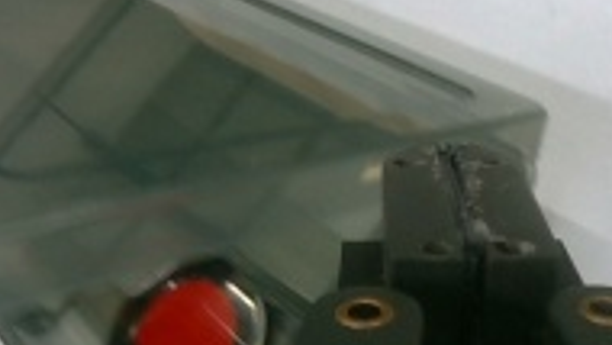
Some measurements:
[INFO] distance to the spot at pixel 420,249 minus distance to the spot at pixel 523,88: -14.2 cm
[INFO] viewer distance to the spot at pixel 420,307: 7.4 cm
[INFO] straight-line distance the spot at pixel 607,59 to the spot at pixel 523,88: 2.8 cm
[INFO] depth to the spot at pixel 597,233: 19.0 cm
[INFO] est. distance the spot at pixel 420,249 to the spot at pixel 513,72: 16.4 cm
